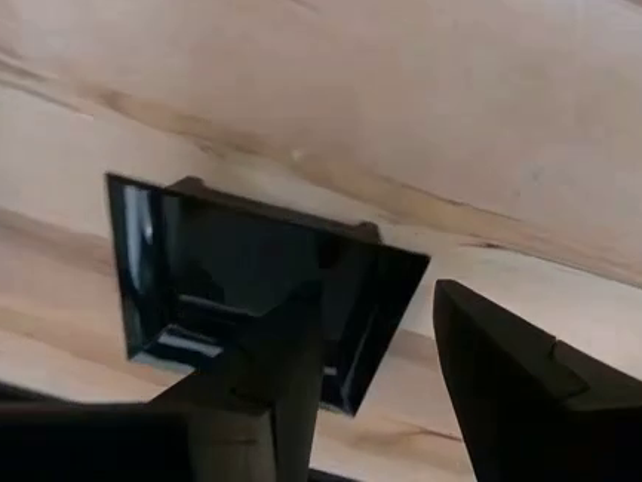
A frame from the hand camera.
Relative to the hand, does the small square plate at (x=252, y=292) fall on the left or right?
Left, that's it.
The small square plate at (x=252, y=292): how far in front of the fingers, along the direction the hand points?
Close to 0.6cm.
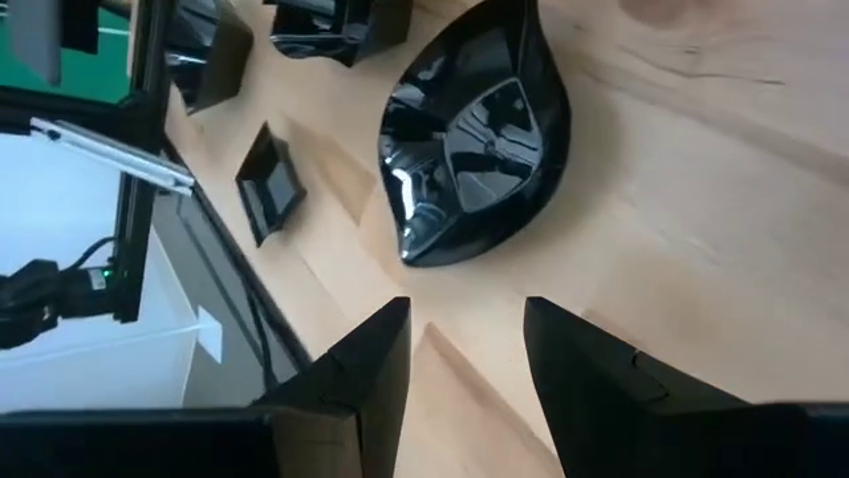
The leaf plate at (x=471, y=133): how far in front of the fingers, along the direction the hand points?
Close to 5.3cm.
